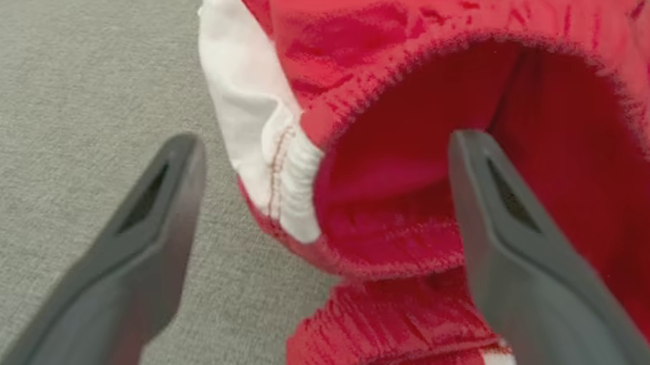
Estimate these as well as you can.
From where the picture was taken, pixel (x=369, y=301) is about sixteen centimetres away.
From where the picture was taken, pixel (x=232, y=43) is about fifteen centimetres away.
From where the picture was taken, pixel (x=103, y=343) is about seven centimetres away.
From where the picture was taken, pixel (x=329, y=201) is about fourteen centimetres away.
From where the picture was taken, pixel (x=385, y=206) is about fifteen centimetres away.
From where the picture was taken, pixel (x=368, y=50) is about thirteen centimetres away.
